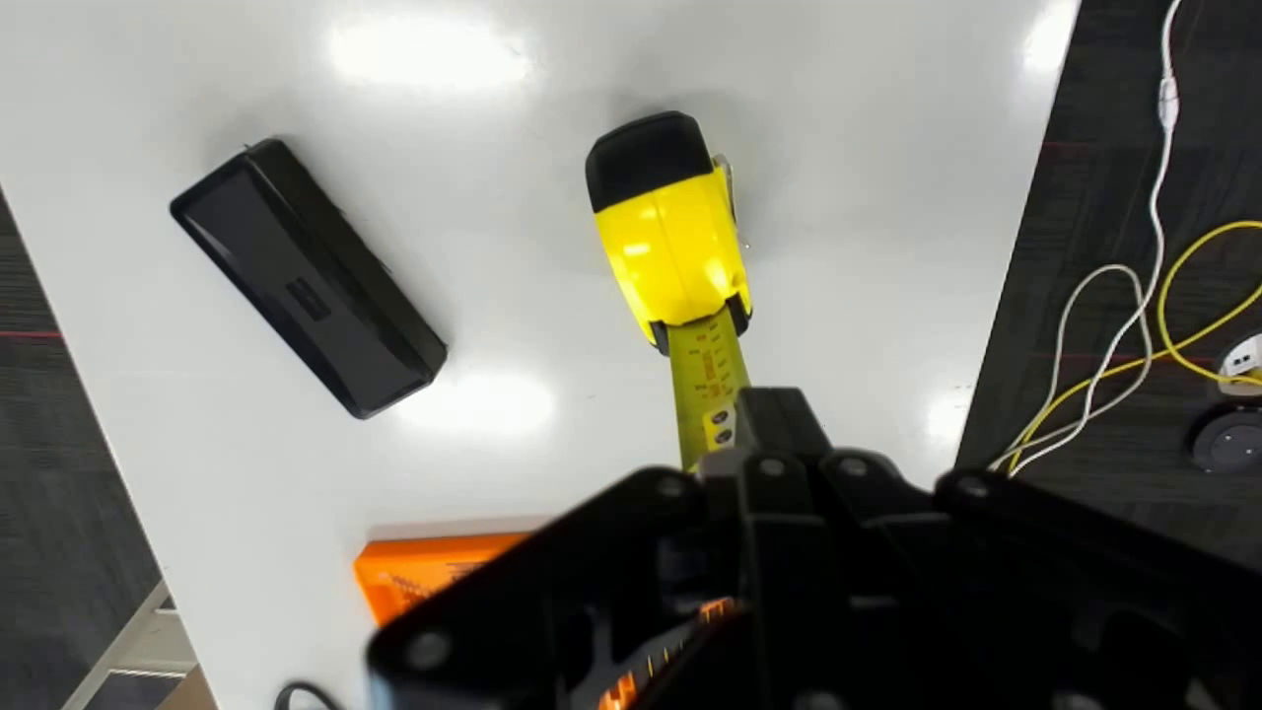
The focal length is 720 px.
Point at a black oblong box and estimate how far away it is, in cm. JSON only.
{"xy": [260, 218], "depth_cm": 29.2}
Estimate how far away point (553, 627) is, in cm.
9.2
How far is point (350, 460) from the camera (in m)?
0.39
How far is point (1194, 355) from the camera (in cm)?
146.4
